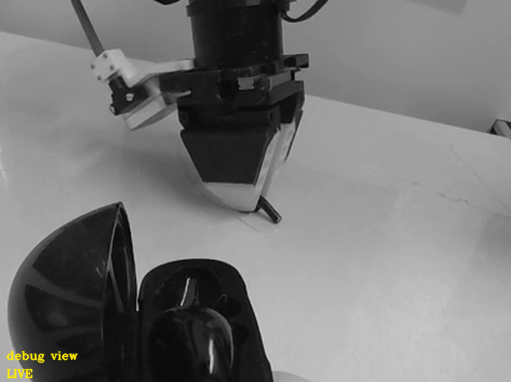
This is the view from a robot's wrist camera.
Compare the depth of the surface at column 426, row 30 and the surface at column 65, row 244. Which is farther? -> The surface at column 426, row 30 lies farther out.
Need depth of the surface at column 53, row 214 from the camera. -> It's 30.6 centimetres away.
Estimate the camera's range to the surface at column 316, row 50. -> Around 64.1 centimetres.
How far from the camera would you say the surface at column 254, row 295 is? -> Around 27.4 centimetres.
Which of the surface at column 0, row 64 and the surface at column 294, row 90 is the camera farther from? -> Probably the surface at column 0, row 64.
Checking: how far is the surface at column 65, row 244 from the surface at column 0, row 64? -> It's about 55.6 centimetres.
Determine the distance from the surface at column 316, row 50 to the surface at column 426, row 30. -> It comes to 12.8 centimetres.
